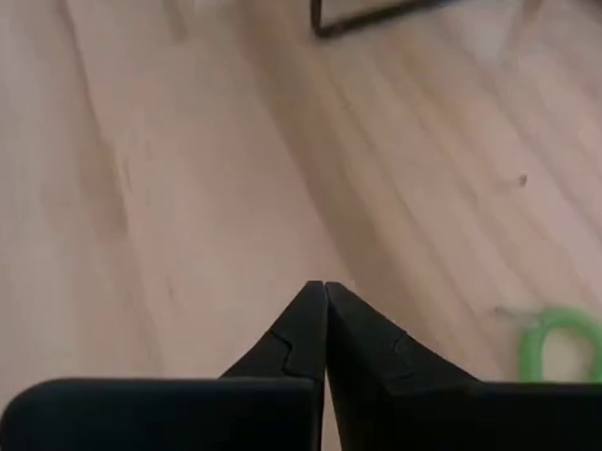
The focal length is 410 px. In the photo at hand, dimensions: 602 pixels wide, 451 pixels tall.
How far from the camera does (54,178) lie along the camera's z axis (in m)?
0.26

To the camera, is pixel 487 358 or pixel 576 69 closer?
pixel 487 358

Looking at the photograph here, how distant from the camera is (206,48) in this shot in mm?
303

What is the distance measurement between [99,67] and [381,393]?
1.048ft

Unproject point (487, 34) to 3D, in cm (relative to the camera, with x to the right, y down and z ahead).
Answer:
(13.9, -14.2, 30.5)

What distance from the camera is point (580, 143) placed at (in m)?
0.27

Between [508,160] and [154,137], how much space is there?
0.759ft

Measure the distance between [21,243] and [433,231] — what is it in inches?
9.75

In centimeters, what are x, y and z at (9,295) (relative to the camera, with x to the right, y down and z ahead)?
(-16.8, 4.0, 22.8)

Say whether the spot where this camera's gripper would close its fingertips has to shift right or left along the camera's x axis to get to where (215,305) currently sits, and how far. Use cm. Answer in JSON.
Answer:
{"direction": "left", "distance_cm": 5.6}

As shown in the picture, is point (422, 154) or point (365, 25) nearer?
point (422, 154)

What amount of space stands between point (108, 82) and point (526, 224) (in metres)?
0.30

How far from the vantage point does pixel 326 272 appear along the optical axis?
0.23 metres

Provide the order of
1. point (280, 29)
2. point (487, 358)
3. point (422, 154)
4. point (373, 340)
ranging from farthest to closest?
point (280, 29) > point (422, 154) > point (487, 358) > point (373, 340)

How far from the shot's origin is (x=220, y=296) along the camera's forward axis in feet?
0.74

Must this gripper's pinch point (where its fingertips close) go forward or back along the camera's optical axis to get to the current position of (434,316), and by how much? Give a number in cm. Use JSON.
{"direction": "forward", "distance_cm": 11.3}

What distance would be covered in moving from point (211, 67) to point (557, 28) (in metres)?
0.26

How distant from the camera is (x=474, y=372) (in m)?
0.21

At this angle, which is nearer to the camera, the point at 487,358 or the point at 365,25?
the point at 487,358

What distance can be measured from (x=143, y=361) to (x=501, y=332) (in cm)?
19.1

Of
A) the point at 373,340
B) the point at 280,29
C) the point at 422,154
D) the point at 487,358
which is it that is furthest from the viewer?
the point at 280,29

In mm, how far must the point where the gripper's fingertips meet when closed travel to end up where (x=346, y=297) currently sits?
16

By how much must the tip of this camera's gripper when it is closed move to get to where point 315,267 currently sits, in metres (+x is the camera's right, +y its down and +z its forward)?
(0.000, 0.005, 0.124)

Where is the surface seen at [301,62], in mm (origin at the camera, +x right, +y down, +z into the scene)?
(0, -119, 296)

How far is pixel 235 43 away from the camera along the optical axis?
30.4 centimetres

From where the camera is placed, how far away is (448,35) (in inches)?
12.01

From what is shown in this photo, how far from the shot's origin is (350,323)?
3.11 inches
